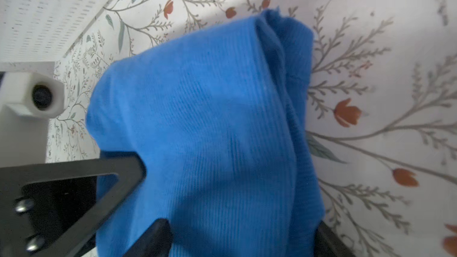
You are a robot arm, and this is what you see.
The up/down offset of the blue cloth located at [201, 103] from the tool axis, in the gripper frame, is 0.048 meters up.
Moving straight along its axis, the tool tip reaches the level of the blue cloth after 0.031 meters.
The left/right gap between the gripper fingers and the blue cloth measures 0.017 meters to the left.
